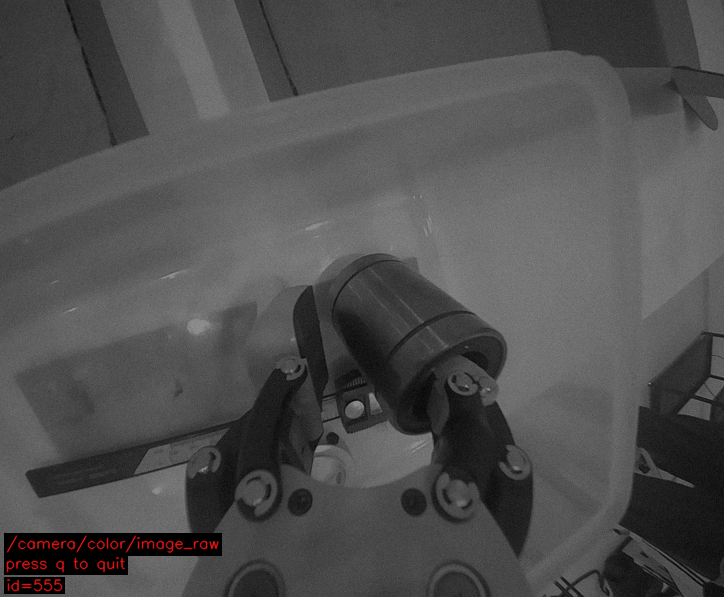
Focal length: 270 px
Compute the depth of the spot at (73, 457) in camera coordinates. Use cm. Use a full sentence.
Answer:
Relative to the camera, the spot at (73, 457) sits at a depth of 12.6 centimeters.
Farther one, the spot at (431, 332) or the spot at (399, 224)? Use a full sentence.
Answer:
Between the spot at (431, 332) and the spot at (399, 224), the object deeper in the scene is the spot at (399, 224).
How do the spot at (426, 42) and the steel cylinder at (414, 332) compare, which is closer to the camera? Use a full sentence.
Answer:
Of the spot at (426, 42) and the steel cylinder at (414, 332), the one in front from the camera's view is the steel cylinder at (414, 332).
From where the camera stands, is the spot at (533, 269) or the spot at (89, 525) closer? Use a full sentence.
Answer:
Of the spot at (533, 269) and the spot at (89, 525), the shallower in depth is the spot at (89, 525).
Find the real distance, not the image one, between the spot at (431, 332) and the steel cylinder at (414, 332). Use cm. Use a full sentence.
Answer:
The spot at (431, 332) and the steel cylinder at (414, 332) are 0.6 centimeters apart.
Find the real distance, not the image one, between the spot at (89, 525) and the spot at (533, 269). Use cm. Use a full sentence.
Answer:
Measured in 3D, the distance from the spot at (89, 525) to the spot at (533, 269) is 32.9 centimeters.
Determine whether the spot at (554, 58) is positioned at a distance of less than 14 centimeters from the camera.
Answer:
Yes.
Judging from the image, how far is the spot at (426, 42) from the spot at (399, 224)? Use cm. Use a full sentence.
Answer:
The distance from the spot at (426, 42) to the spot at (399, 224) is 10.6 centimeters.
